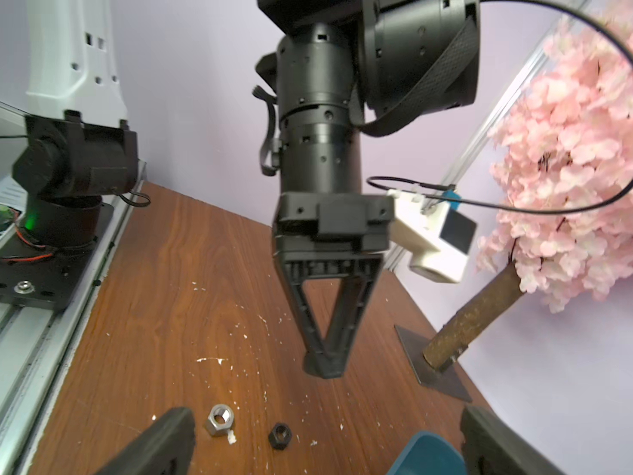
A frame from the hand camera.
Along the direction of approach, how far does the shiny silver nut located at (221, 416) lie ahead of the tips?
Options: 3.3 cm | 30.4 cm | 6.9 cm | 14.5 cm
14.5 cm
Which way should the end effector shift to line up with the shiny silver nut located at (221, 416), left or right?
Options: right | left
left
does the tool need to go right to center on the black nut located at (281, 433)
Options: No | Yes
No
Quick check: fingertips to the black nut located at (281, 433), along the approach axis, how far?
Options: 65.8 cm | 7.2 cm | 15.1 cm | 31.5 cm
15.1 cm
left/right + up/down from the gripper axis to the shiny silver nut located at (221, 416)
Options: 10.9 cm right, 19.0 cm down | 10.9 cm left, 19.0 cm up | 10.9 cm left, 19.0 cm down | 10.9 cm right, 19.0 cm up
10.9 cm left, 19.0 cm down
